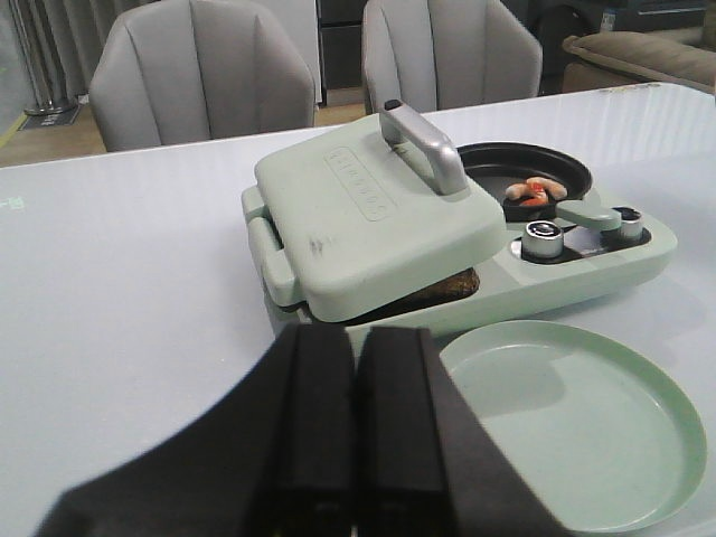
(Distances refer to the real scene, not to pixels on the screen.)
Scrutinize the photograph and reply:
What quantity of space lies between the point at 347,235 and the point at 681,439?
0.27 meters

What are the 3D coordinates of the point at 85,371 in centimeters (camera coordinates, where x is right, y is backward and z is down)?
(-22.6, -45.7, 10.6)

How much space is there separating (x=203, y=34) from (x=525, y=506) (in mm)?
1379

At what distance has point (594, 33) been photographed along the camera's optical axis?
2030 mm

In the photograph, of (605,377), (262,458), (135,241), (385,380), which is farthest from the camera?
(135,241)

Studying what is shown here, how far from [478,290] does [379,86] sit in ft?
3.15

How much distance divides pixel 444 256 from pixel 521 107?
2.304 ft

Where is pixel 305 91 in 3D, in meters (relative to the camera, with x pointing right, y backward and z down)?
(-0.121, -1.252, -0.347)

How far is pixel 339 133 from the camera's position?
22.30 inches

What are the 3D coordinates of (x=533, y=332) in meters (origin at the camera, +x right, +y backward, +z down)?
(0.144, -0.454, 0.074)

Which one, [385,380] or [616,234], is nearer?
[385,380]

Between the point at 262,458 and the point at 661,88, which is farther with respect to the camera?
the point at 661,88

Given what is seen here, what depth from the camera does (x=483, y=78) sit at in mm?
1445

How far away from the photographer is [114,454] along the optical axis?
387 mm

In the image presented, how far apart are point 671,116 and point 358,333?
0.80 m

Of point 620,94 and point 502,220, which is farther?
point 620,94

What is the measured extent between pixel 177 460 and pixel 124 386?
417 millimetres

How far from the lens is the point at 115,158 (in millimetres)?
857

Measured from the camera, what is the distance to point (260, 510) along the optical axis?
0.214ft

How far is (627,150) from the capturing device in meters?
0.82

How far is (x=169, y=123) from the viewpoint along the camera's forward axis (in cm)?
130.0

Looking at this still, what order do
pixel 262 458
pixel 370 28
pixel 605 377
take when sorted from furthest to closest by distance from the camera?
pixel 370 28 > pixel 605 377 > pixel 262 458

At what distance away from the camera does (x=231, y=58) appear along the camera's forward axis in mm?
1290
